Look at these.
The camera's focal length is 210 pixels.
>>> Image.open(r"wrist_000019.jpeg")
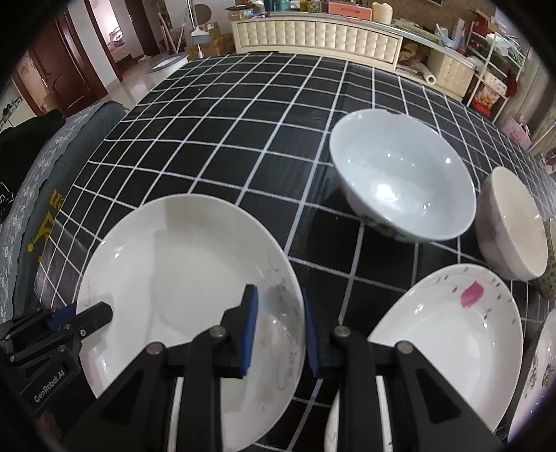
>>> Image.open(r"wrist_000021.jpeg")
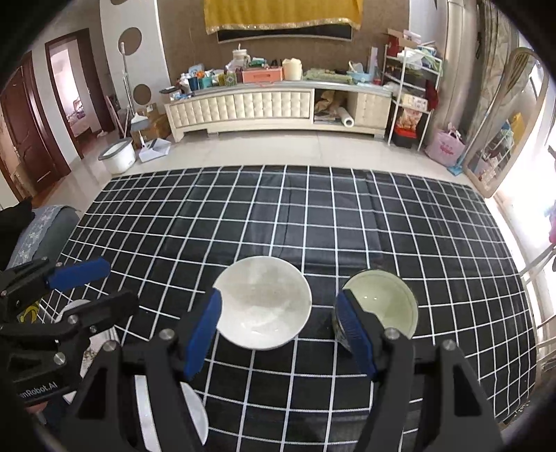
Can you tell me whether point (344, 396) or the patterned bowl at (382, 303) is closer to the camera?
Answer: Point (344, 396), by the look of it.
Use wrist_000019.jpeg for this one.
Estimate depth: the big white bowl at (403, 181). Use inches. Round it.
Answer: That's 6 inches.
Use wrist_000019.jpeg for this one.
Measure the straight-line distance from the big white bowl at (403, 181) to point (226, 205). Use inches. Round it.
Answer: Somewhere around 6 inches.
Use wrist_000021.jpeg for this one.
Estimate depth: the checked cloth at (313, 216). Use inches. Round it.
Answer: Somewhere near 15 inches.
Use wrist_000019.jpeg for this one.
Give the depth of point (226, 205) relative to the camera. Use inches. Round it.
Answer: Somewhere near 5 inches.
